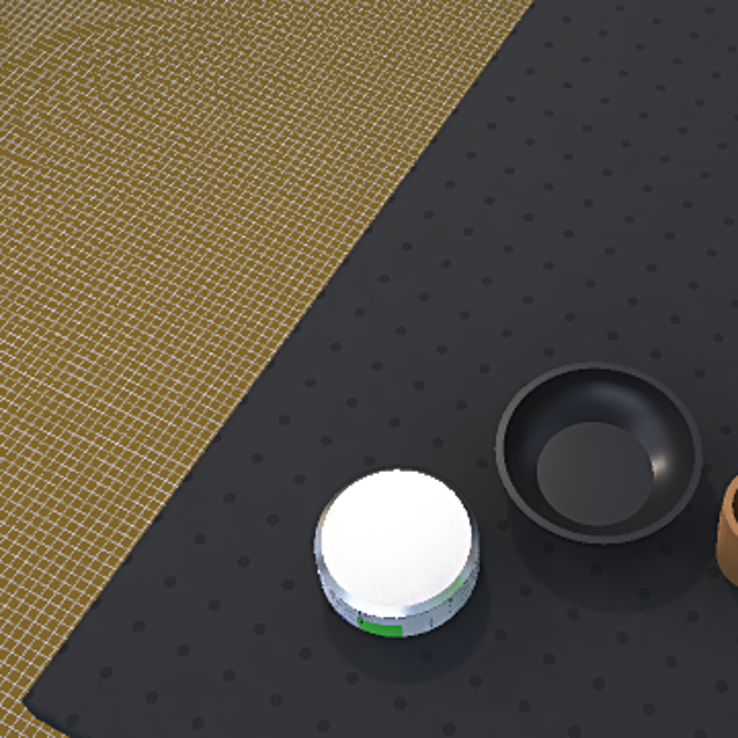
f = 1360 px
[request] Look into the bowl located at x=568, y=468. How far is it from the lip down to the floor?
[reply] Around 0.03 meters.
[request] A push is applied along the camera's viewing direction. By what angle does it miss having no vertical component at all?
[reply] Around 57 degrees.
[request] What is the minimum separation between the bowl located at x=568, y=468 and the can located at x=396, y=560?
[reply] Around 0.02 meters.
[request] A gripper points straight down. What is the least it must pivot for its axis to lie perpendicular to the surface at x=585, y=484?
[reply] Around 0 degrees.
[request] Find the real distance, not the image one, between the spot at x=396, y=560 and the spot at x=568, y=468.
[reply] Around 0.12 meters.
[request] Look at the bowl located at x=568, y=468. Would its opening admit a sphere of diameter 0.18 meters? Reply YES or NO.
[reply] NO.
